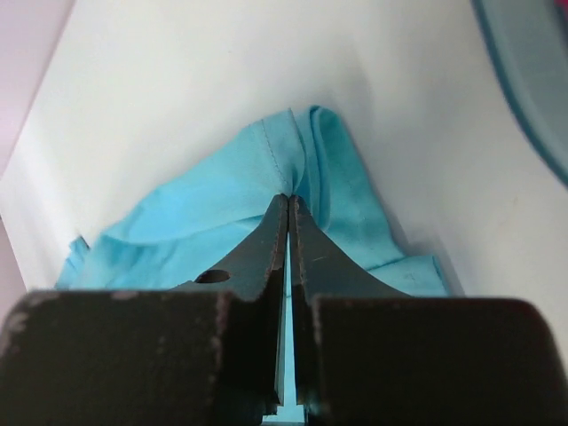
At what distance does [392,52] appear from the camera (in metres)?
0.193

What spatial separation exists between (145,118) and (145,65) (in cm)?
5.0

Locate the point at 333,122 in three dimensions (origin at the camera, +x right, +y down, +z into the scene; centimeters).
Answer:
(3.0, -4.2, 20.6)

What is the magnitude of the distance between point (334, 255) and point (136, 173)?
0.316m

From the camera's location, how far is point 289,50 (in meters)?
0.234

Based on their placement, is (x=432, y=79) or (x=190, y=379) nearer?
(x=190, y=379)

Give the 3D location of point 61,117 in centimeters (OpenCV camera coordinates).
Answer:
(-29.7, -9.9, 45.9)

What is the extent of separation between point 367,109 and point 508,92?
0.072m

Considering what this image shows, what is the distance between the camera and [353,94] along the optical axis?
0.681ft

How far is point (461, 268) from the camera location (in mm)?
173

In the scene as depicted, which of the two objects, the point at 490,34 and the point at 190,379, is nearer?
the point at 190,379

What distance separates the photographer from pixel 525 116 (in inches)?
5.94

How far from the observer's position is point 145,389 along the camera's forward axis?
0.117 feet

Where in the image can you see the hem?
(284, 169)

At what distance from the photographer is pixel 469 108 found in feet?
0.558

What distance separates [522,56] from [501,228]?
0.077 m

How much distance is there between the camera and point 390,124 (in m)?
0.194

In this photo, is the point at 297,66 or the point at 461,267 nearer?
the point at 461,267
